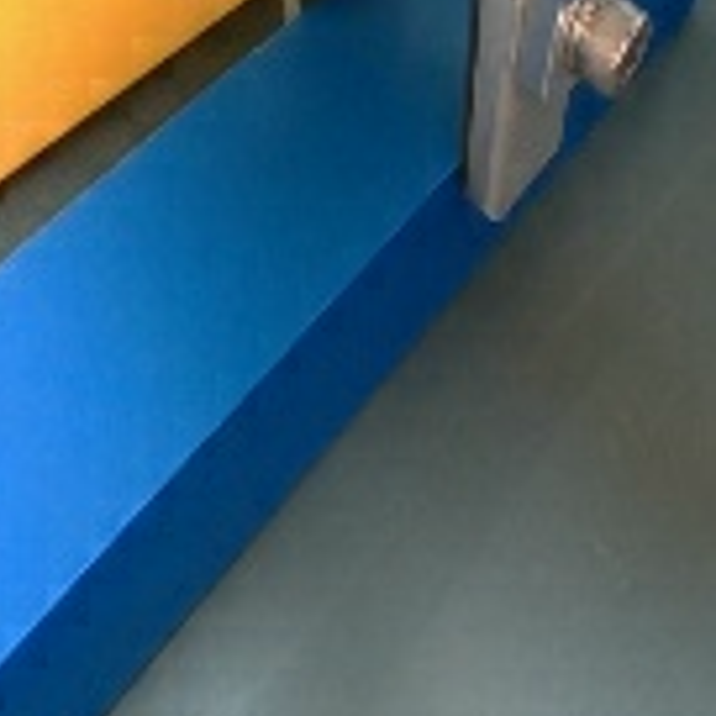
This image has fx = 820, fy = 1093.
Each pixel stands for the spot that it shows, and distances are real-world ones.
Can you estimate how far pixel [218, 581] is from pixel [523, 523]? About 5.4 centimetres apart.
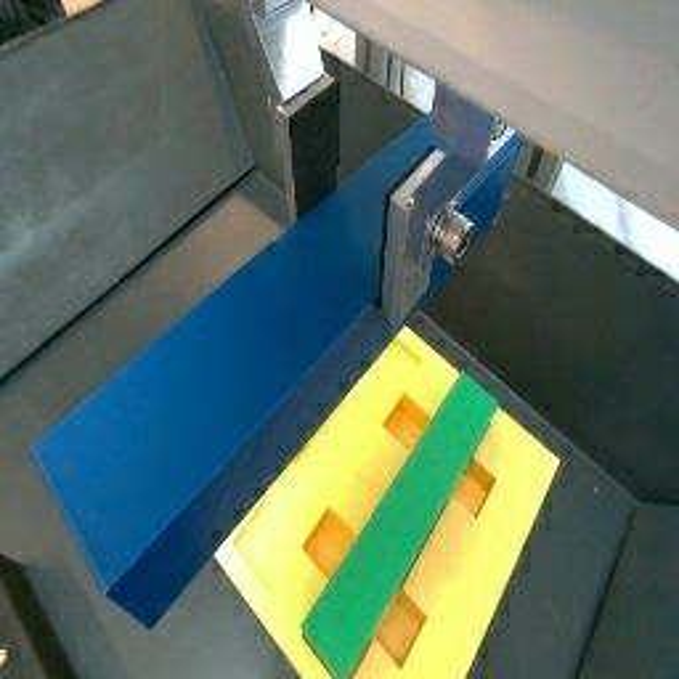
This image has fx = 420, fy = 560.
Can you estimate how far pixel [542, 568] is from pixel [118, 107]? About 57.6 centimetres apart.
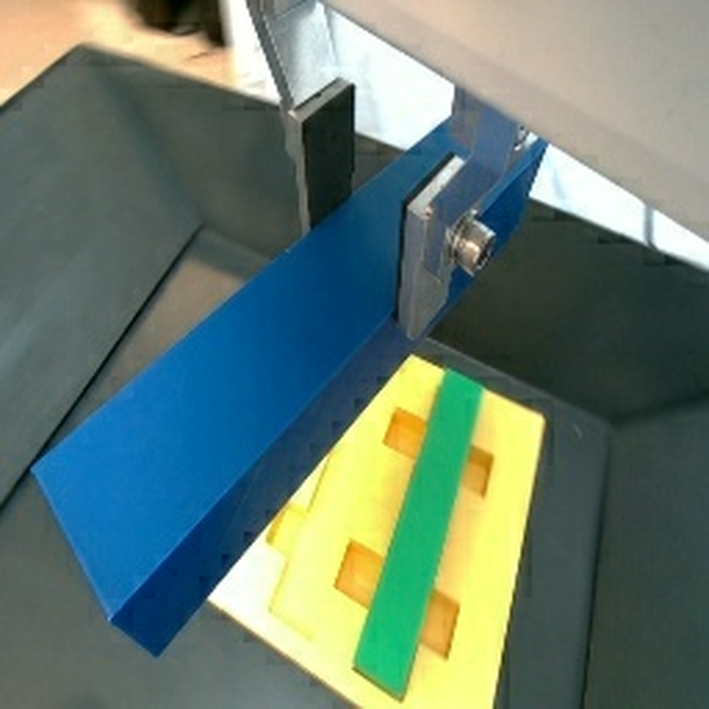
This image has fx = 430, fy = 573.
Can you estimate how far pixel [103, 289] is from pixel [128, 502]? About 45.8 centimetres apart.
